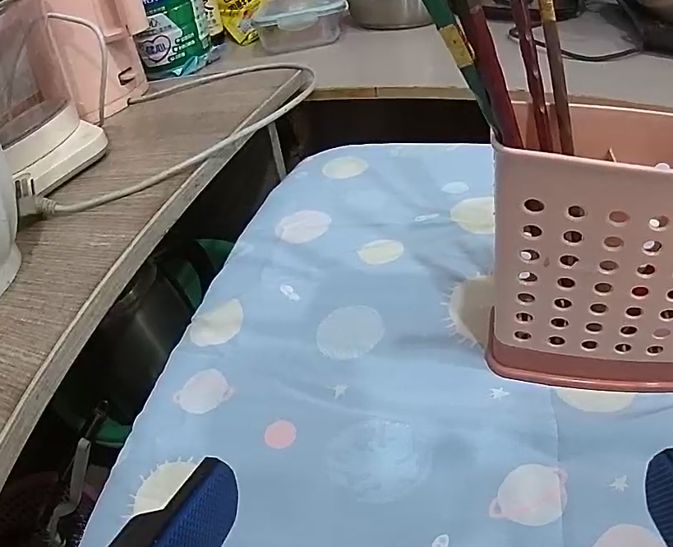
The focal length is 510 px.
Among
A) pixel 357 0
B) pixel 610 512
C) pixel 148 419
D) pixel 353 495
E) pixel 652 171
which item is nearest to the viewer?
pixel 652 171

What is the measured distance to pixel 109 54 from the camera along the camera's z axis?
0.56 metres

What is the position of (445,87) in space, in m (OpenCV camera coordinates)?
(0.118, -0.214, 0.542)

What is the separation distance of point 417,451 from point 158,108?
50.6cm

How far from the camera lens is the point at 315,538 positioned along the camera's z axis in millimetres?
232

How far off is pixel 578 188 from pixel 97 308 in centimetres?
29.9

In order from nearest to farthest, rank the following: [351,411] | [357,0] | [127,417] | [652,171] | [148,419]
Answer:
1. [652,171]
2. [351,411]
3. [148,419]
4. [127,417]
5. [357,0]

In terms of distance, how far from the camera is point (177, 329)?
0.59 metres

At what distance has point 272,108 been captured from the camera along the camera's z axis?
521 mm

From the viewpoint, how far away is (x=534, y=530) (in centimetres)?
20.9

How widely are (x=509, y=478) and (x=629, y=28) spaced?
0.82 metres

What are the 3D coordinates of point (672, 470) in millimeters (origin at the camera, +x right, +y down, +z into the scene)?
(70, 42, 83)

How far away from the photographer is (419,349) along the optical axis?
0.31m

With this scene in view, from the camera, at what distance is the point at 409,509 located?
0.766 ft

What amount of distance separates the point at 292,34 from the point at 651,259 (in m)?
0.66

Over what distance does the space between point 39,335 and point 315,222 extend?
0.797 ft

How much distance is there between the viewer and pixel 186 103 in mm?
563

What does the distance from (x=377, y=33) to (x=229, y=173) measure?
0.33 meters

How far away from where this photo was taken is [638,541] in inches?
7.37

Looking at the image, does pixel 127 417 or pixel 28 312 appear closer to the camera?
pixel 28 312

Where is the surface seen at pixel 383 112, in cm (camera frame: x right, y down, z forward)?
(5.3, -20.1, 60.9)

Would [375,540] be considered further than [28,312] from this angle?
No

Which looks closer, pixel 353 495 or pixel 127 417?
pixel 353 495
